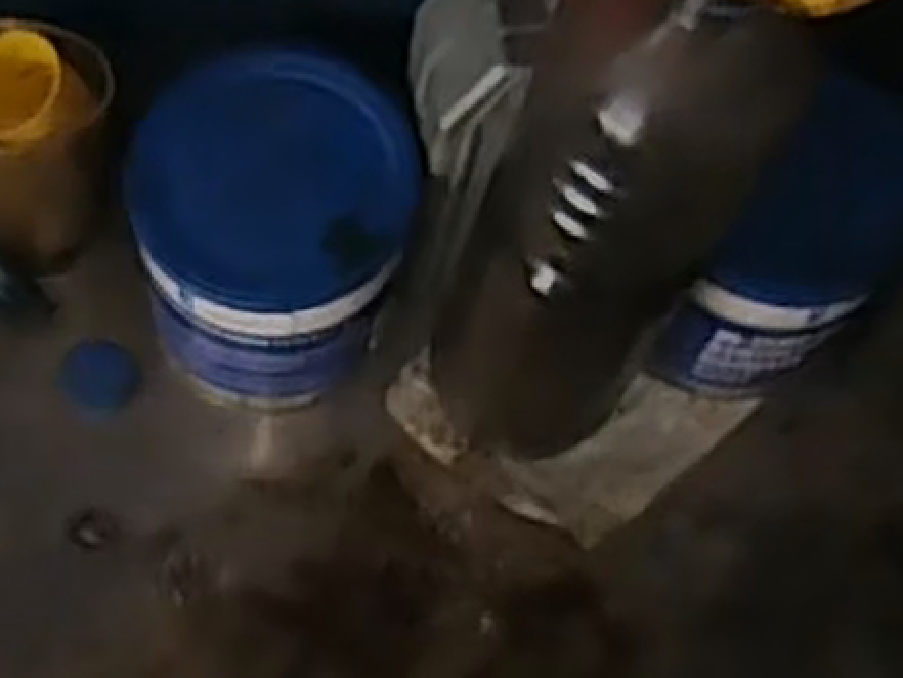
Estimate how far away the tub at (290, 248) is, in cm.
62.9
